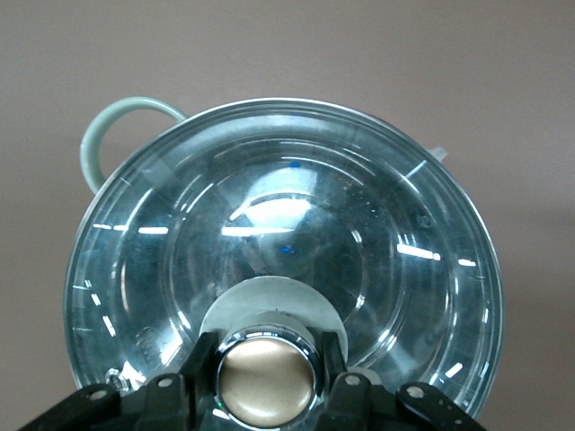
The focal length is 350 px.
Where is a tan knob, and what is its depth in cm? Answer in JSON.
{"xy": [269, 381], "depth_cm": 13.7}
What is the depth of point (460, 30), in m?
0.308
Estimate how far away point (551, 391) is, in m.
0.344
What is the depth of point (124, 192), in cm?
19.3
